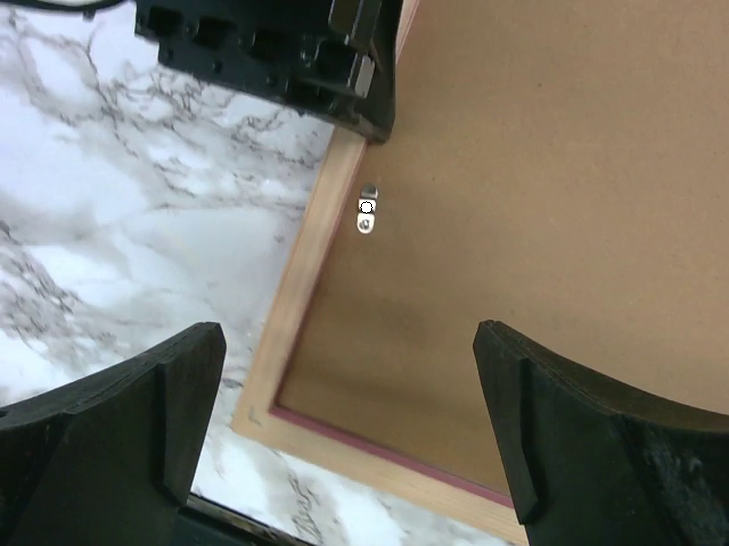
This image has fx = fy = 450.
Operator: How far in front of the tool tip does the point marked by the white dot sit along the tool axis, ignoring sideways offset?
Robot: About 8.2 centimeters.
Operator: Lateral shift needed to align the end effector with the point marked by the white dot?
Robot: From here, 0.6 centimeters to the right.
